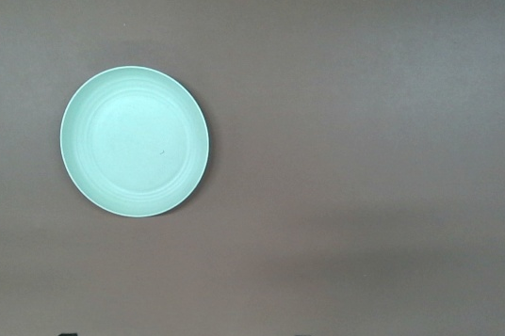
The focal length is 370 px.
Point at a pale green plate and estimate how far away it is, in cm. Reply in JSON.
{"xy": [135, 143], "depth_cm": 57.1}
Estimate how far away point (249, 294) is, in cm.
61.7
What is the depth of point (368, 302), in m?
0.61
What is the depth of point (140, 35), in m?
0.54
